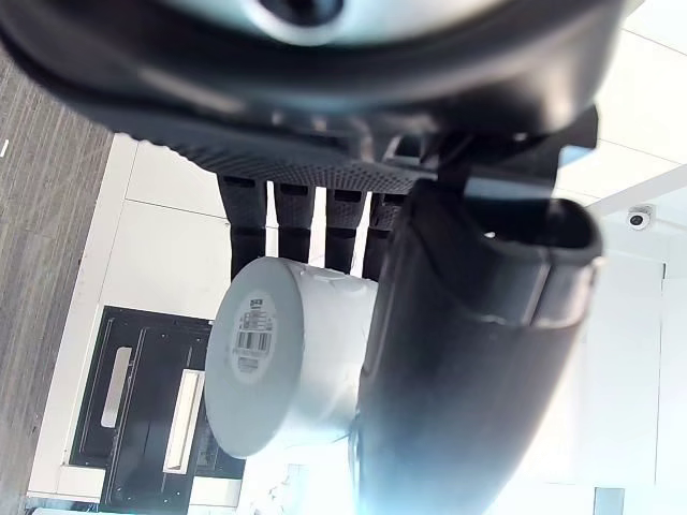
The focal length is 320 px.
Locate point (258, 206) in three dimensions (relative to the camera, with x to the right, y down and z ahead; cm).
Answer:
(-4.1, -2.6, 13.5)

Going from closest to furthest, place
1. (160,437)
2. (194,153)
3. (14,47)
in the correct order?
(14,47) < (194,153) < (160,437)

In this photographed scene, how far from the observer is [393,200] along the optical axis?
0.126 metres

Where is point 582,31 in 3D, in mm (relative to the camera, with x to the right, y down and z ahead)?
(30, -32, 43)

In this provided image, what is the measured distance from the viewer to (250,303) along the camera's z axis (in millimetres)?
113

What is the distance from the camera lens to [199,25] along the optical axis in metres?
0.043

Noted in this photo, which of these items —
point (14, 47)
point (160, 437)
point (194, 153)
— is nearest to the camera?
point (14, 47)

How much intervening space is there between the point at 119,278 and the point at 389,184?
1529mm

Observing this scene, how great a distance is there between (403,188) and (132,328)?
3.897 feet

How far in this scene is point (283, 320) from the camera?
97 mm

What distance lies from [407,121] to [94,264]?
1.549 metres

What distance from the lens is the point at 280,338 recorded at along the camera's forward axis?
9.6 centimetres

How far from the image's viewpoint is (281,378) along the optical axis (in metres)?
0.091

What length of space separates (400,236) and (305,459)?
0.074 meters

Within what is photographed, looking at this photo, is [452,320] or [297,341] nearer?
[452,320]

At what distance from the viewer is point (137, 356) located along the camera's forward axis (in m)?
1.015

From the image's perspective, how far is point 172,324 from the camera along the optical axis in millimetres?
1042

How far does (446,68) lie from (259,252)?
0.123m

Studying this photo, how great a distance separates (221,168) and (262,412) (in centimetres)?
7.1

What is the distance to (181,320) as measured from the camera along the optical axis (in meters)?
1.048

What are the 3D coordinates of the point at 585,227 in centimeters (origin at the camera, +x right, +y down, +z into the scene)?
(3.7, -0.7, 5.3)

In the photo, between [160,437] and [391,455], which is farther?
[160,437]
